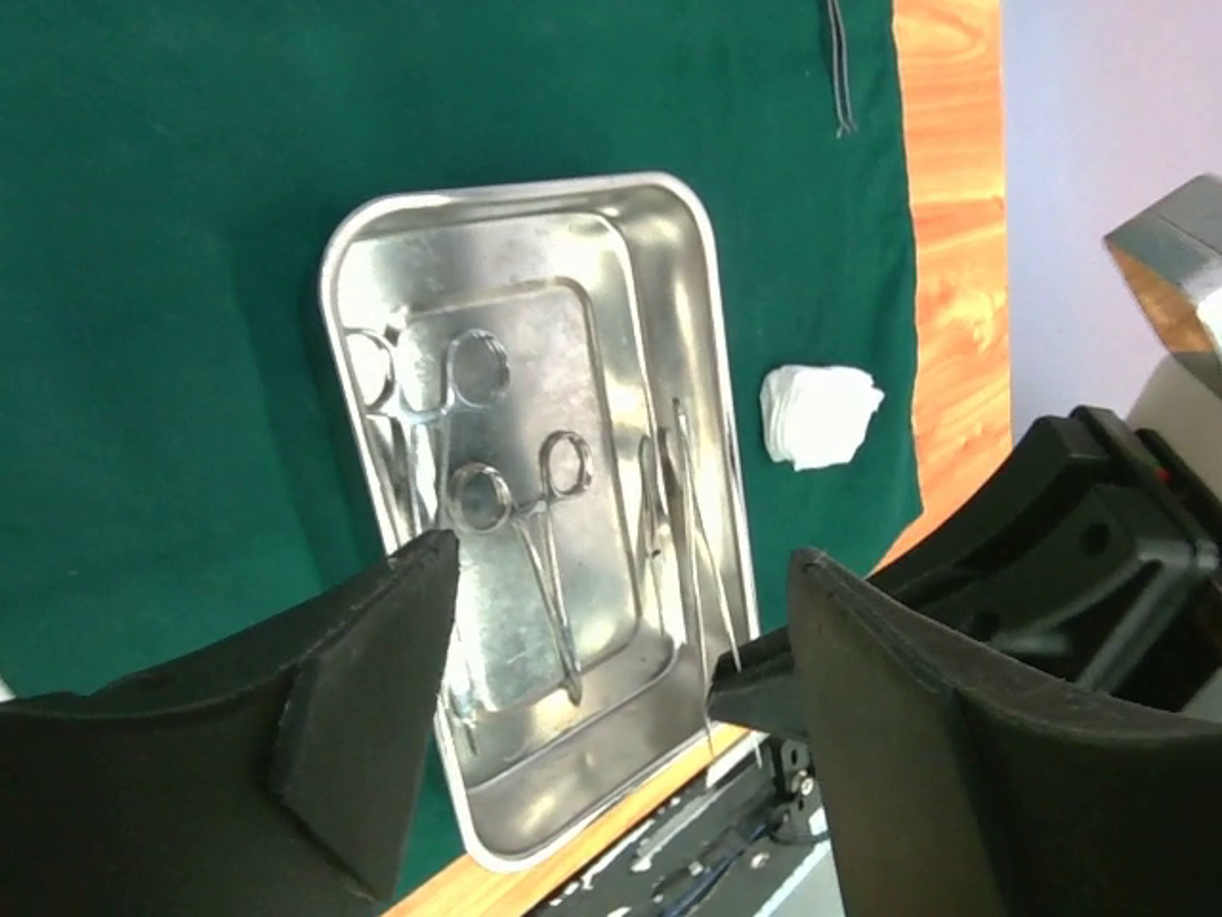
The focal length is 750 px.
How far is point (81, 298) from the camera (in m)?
0.20
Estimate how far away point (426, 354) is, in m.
0.27
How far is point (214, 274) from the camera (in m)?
0.22
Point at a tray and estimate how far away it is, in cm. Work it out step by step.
Position in the image: (548, 310)
Opposite edges: (507, 187), (582, 826)
Size in pixels = √((582 - 507)² + (826 - 187)²) = 643 px
Actual size ≈ 23.6 cm
Depth = focal length · actual size / size in pixels = 750 · 23.6 / 643 = 27.5 cm
